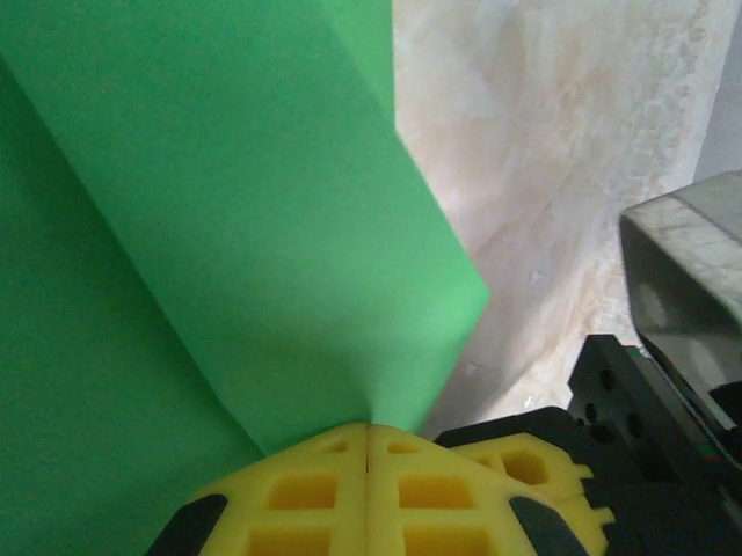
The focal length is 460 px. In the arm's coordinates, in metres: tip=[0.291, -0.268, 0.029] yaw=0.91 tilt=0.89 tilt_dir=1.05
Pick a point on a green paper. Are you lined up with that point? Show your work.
Green paper: pixel (114, 428)
Going straight down, the gripper lands at: (316, 419)
Gap right in the picture: about -0.040 m
Gap up in the picture: about 0.022 m
Picture right, in the arm's axes = (cos(yaw), sin(yaw)) = (cos(0.91), sin(0.91)) = (0.614, 0.790)
Picture up, in the arm's axes = (-sin(yaw), cos(yaw)) = (-0.790, 0.614)
Move = gap right * picture right + gap up * picture up = -0.040 * (0.614, 0.790) + 0.022 * (-0.790, 0.614) = (-0.042, -0.018) m
Target = tip + move = (0.291, -0.268) + (-0.042, -0.018) = (0.249, -0.286) m
Length of the move = sqrt((-0.042)^2 + (-0.018)^2) = 0.046 m
Lined up (within 0.02 m)? 0.046 >= 0.02, so no
